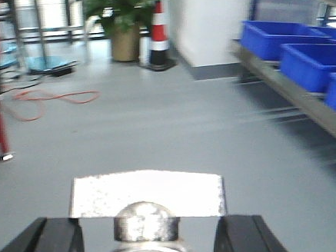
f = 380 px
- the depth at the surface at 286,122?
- Approx. 243.3 cm
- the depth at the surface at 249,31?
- Approx. 247.1 cm
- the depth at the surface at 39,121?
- Approx. 232.6 cm
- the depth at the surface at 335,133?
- Approx. 179.9 cm
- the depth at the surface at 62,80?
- Approx. 284.3 cm
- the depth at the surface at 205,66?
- Approx. 289.1 cm
